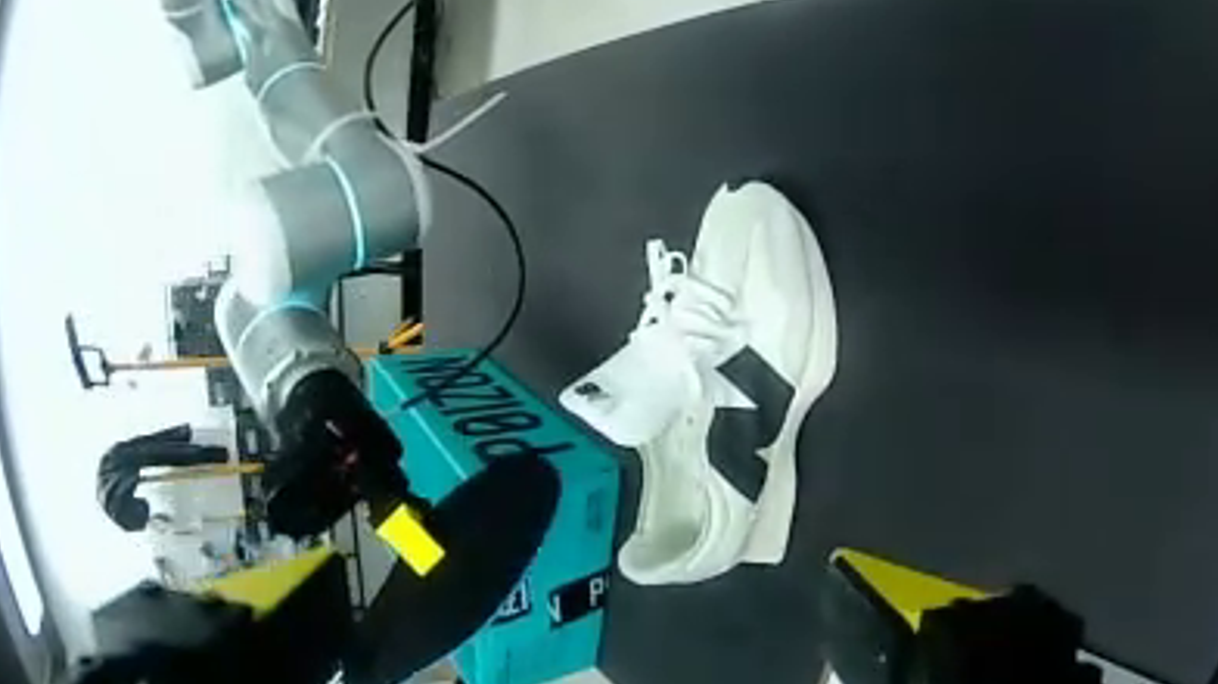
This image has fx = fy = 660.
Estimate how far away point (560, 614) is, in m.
0.661
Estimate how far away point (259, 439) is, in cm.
285.4
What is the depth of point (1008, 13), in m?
0.282
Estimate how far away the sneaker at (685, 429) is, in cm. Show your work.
Physical size ≈ 28.2 cm
Endpoints: (644, 584), (752, 185)
Size in pixels = √((752 − 644)² + (584 − 185)²) = 413 px
Depth = focal length × physical size ÷ size in pixels = 660 × 28.2 ÷ 413 = 45.1 cm
